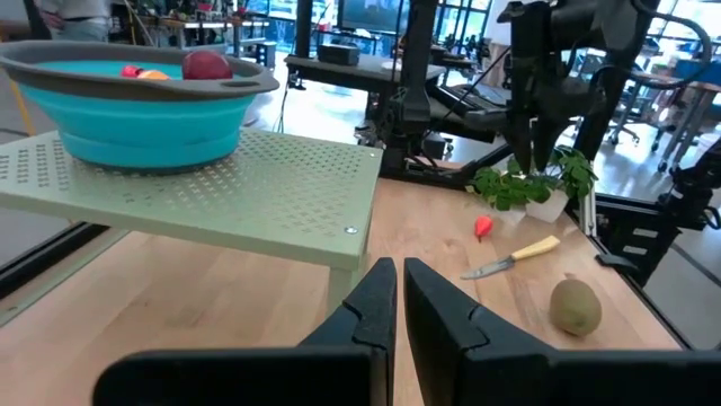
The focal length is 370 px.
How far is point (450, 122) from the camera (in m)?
1.098
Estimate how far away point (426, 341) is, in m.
0.079
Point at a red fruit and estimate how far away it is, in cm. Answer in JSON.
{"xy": [206, 65], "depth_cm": 33.8}
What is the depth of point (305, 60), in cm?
122.6
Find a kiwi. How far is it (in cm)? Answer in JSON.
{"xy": [575, 300], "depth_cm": 40.3}
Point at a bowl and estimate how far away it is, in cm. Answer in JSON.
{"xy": [143, 124], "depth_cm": 25.2}
